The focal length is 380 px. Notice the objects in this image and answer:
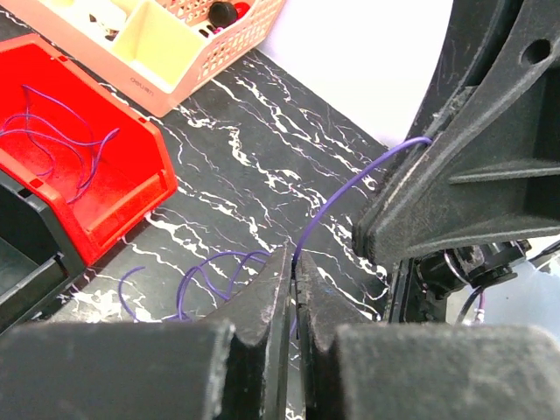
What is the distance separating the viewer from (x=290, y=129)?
58.4cm

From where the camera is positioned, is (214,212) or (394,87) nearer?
(214,212)

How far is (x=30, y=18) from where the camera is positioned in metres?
0.446

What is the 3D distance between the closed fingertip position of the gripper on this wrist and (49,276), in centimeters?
22.2

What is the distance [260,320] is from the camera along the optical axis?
8.0 cm

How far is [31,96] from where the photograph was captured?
0.371m

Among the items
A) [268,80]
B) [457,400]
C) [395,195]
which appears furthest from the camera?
[268,80]

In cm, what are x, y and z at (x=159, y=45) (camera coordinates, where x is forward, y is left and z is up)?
(47.2, 14.7, 20.3)

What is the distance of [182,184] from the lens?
1.424 ft

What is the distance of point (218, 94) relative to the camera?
21.46 inches

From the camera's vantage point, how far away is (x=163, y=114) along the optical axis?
0.473 m

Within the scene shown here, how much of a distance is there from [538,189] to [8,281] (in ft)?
1.172

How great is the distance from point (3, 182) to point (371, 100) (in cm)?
58.9

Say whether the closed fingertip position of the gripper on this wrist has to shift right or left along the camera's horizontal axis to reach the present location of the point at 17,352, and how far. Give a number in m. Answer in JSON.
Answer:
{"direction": "left", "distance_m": 0.028}

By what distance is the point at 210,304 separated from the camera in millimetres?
373

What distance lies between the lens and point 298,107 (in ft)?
2.049

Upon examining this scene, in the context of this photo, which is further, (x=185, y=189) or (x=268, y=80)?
(x=268, y=80)

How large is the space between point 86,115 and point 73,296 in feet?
0.551

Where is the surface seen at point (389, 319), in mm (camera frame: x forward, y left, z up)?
(474, -140, -140)

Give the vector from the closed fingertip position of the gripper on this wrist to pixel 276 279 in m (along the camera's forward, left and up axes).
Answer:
(-0.041, 0.006, -0.001)

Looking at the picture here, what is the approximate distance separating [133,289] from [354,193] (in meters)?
0.349

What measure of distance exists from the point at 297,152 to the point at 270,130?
0.167ft

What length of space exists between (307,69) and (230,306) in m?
0.665

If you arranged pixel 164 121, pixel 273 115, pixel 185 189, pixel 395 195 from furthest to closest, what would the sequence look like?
pixel 273 115, pixel 164 121, pixel 185 189, pixel 395 195

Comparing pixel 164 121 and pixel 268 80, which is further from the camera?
pixel 268 80

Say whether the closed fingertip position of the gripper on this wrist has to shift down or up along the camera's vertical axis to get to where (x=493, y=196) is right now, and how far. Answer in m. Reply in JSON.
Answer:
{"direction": "up", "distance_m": 0.024}

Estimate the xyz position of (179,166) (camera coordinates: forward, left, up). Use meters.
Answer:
(0.446, 0.115, 0.050)
